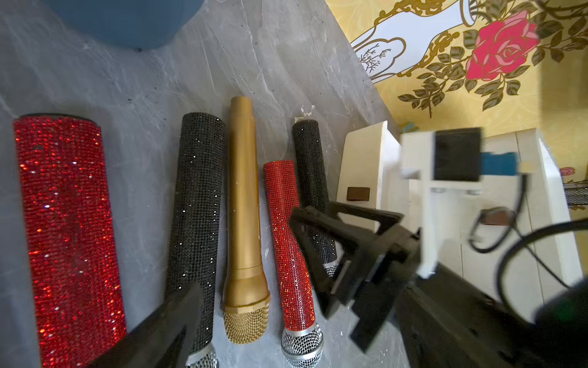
### How close are the fingertips to the gold mic, distance-wise? Roughly is fine. Tell me briefly.
Something like 5 inches.

